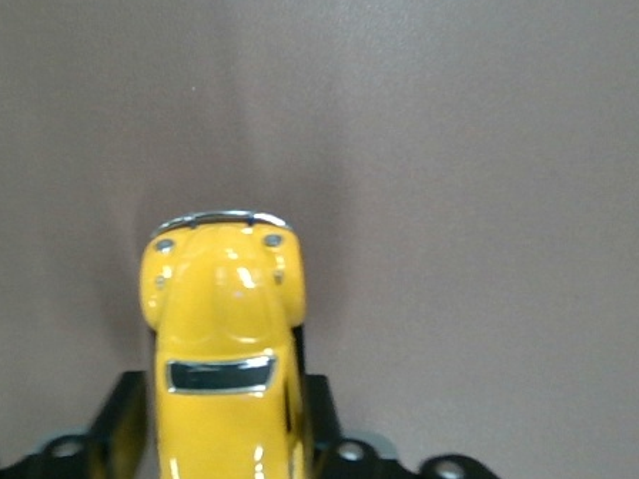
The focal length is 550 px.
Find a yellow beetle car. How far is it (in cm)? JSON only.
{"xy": [223, 273], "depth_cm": 14.2}
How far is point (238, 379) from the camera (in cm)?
13.9
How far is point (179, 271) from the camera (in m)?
0.145
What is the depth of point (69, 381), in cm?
17.6
